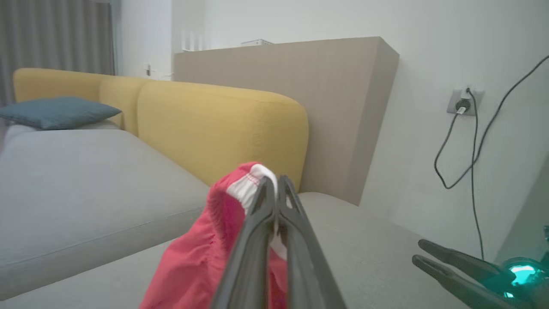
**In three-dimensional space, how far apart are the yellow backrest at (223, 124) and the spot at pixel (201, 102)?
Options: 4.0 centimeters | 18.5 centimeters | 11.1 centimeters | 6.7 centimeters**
18.5 centimeters

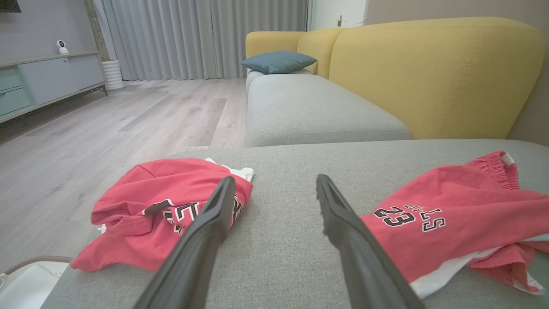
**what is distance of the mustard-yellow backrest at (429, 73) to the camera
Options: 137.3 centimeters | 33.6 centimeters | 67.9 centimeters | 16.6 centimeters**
67.9 centimeters

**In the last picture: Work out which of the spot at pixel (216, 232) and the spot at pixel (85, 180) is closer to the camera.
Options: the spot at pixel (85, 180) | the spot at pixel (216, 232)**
the spot at pixel (216, 232)

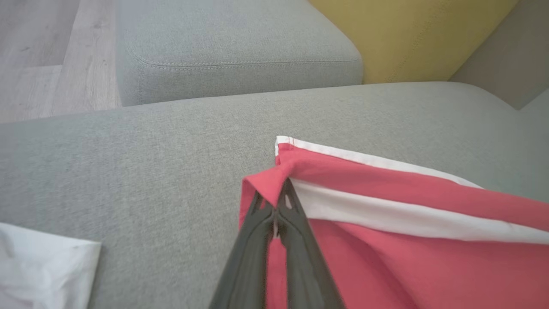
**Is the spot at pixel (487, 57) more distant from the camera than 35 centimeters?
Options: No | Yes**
Yes

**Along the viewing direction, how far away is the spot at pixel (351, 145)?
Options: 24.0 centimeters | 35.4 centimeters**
24.0 centimeters

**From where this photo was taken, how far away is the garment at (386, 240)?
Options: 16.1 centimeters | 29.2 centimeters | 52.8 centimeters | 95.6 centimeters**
16.1 centimeters

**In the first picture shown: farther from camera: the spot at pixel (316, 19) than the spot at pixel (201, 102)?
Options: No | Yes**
Yes

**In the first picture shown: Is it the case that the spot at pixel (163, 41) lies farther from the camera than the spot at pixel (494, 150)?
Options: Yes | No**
Yes

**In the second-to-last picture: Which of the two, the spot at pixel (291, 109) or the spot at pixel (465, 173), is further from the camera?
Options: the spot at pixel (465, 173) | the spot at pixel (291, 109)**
the spot at pixel (291, 109)

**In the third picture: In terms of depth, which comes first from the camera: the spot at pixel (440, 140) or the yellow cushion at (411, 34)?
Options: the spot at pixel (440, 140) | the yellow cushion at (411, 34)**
the spot at pixel (440, 140)

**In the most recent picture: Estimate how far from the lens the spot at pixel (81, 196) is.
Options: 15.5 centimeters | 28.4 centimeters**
15.5 centimeters

